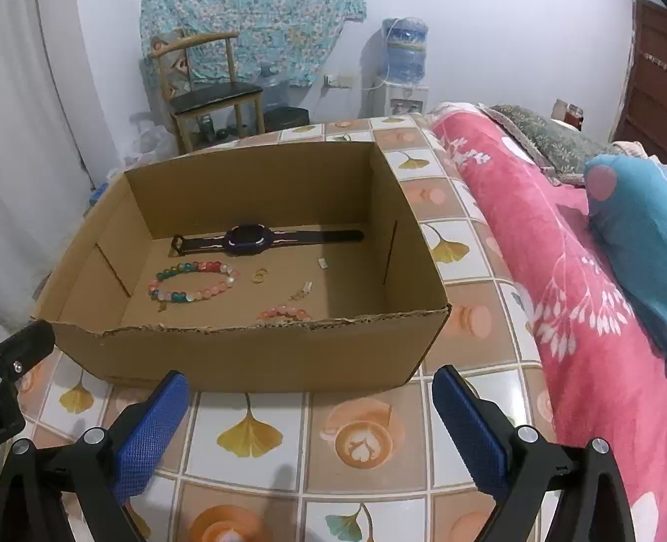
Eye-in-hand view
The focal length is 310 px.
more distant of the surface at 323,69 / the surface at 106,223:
the surface at 323,69
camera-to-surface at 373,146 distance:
0.302 metres
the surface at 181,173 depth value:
0.303 metres
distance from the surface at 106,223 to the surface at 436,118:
0.678 metres
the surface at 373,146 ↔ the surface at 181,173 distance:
0.213 metres
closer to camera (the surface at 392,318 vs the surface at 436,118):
the surface at 392,318
